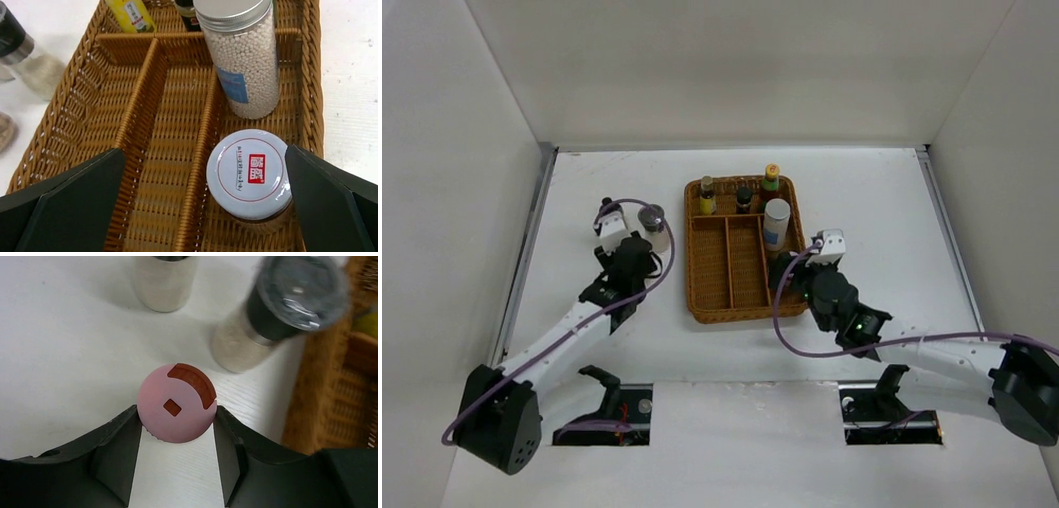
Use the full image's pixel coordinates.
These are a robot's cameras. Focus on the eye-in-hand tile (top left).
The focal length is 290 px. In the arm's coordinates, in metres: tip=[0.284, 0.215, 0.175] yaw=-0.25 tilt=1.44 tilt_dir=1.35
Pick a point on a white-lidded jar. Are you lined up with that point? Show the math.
White-lidded jar: at (250, 173)
Spot straight below the gripper: (223, 184)
Offset right in the image ≈ 0.018 m
Offset up in the image ≈ 0.006 m
Image right, in the arm's axes = (cos(yaw), sin(yaw)) = (cos(-0.25), sin(-0.25)) = (0.969, -0.247)
Image up, in the arm's axes = (-sin(yaw), cos(yaw)) = (0.247, 0.969)
Move = offset right × image right + offset up × image up = 0.018 × (0.969, -0.247) + 0.006 × (0.247, 0.969) = (0.019, 0.001) m
Target = tip + move = (0.284, 0.215) + (0.019, 0.001) = (0.303, 0.216) m
Length of the move = √(0.019² + 0.001²) = 0.019 m
Lined up (within 0.02 m)? 0.019 < 0.02, so yes
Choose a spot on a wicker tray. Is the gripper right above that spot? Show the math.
Wicker tray: at (74, 95)
Spot straight below the gripper: (223, 184)
Offset right in the image ≈ -0.193 m
Offset up in the image ≈ 0.144 m
Image right, in the arm's axes = (cos(yaw), sin(yaw)) = (cos(-0.25), sin(-0.25)) = (0.969, -0.247)
Image up, in the arm's axes = (-sin(yaw), cos(yaw)) = (0.247, 0.969)
Move = offset right × image right + offset up × image up = -0.193 × (0.969, -0.247) + 0.144 × (0.247, 0.969) = (-0.151, 0.187) m
Target = tip + move = (0.284, 0.215) + (-0.151, 0.187) = (0.133, 0.402) m
Length of the move = √((-0.151)² + 0.187²) = 0.240 m
Lined up (within 0.02 m)? 0.240 ≥ 0.02, so no
